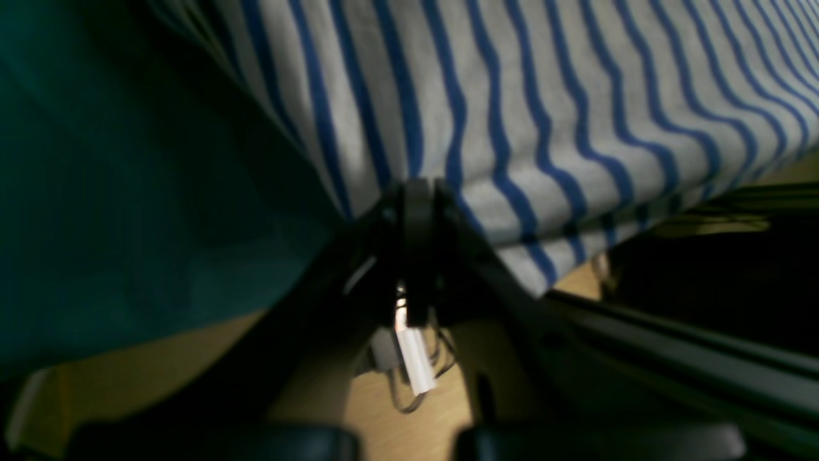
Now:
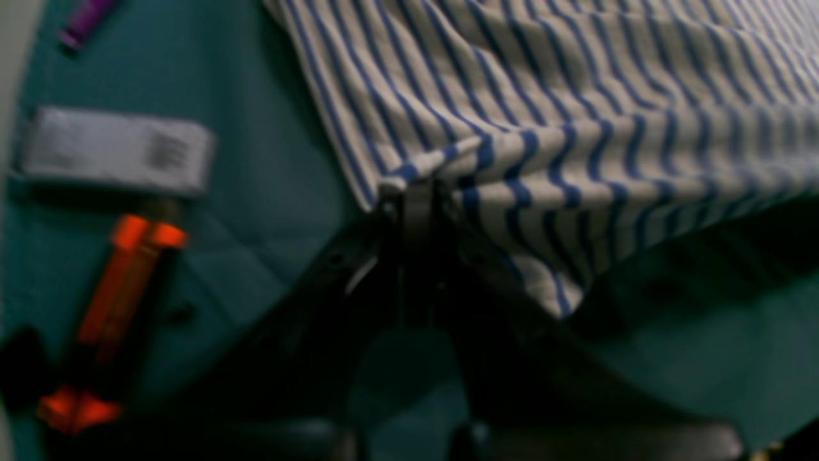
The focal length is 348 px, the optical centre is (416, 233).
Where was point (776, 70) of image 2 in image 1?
out of view
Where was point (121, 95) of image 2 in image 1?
out of view
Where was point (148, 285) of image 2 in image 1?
out of view
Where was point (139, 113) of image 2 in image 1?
out of view
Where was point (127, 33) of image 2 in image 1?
out of view
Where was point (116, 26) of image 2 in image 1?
out of view
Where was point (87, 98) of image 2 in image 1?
out of view
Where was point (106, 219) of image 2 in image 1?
out of view
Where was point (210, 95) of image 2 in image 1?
out of view
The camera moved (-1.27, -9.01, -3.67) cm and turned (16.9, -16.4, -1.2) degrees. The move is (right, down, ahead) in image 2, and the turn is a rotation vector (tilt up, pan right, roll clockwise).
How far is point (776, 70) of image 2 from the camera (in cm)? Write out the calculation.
In image 1: out of view, so can't triangulate
Depth: about 21.9 cm
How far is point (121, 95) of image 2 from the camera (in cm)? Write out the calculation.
In image 1: out of view, so can't triangulate
Depth: about 25.2 cm
